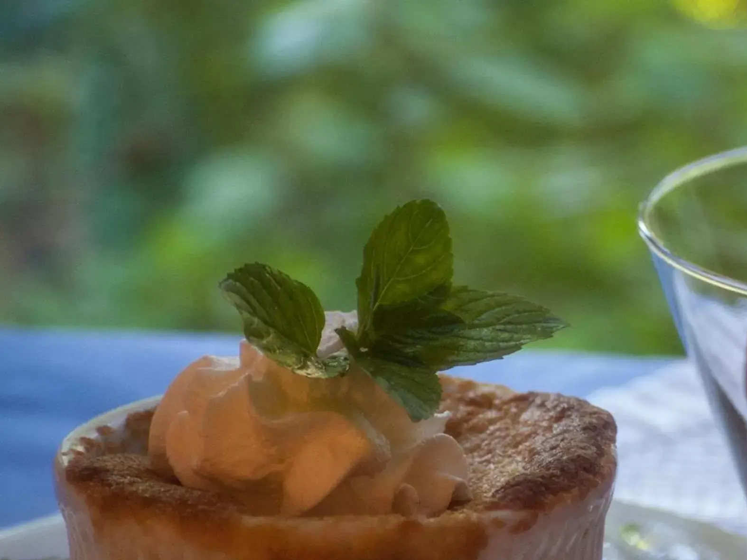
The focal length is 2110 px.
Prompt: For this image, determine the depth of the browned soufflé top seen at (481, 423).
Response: approx. 41.0 cm

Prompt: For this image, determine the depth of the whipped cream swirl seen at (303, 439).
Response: approx. 36.1 cm

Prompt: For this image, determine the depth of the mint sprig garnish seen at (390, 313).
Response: approx. 37.3 cm

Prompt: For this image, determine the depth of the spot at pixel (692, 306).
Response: approx. 43.9 cm

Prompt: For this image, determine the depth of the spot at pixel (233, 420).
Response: approx. 36.2 cm

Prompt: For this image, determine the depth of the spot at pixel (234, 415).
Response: approx. 36.2 cm

